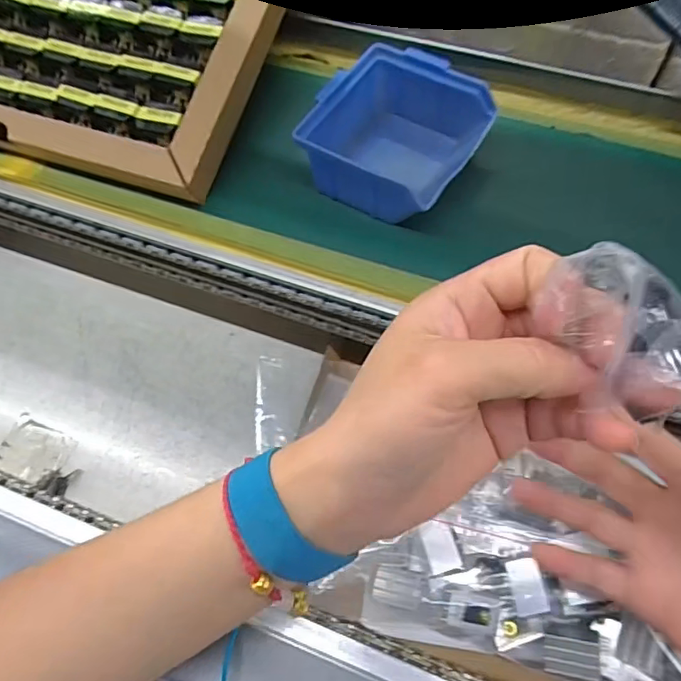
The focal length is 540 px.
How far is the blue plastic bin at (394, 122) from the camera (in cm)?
34.8
